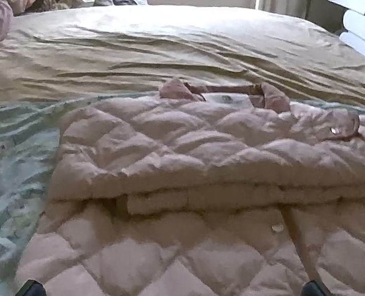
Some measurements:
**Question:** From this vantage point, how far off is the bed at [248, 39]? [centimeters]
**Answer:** about 103.9 cm

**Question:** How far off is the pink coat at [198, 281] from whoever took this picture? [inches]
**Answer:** about 9.9 in

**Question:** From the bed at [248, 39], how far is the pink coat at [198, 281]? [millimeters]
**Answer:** about 959 mm

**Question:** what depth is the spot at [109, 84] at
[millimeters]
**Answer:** about 666 mm

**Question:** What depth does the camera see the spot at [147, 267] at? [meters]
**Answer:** about 0.262 m

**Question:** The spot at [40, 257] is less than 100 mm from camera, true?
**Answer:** no

